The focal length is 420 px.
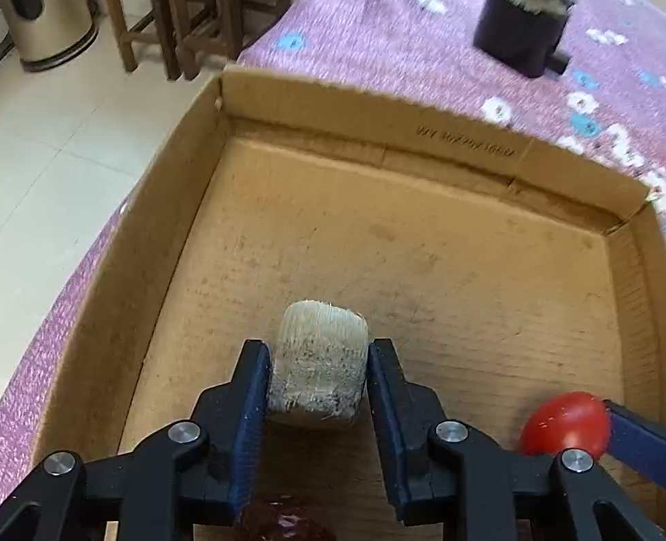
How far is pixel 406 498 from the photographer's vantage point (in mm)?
69

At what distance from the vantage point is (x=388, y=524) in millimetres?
114

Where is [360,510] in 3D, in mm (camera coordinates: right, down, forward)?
(9, 74, 116)

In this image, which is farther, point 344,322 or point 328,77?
point 328,77

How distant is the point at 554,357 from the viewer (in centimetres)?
15.0

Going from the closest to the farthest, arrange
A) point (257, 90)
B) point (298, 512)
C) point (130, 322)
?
point (298, 512), point (130, 322), point (257, 90)

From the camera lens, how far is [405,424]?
8.4 cm

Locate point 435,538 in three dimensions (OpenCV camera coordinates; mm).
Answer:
(34, 87, 114)

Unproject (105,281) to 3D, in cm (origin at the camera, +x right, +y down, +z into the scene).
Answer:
(-6.2, 0.4, 10.4)

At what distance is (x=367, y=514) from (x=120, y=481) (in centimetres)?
7.8

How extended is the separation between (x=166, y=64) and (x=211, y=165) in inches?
52.98

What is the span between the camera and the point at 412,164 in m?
0.172

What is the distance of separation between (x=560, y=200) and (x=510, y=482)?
5.75 inches

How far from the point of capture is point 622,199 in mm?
160

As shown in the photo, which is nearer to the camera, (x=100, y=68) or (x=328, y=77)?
(x=328, y=77)

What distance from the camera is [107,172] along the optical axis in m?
1.082

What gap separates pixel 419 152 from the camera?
16.6cm

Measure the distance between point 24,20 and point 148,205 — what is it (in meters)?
1.744

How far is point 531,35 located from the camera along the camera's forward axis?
0.704ft

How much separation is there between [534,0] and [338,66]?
13.7 cm

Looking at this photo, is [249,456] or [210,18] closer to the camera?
[249,456]

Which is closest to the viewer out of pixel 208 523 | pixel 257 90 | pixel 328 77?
pixel 208 523

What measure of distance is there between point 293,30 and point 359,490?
24.4cm
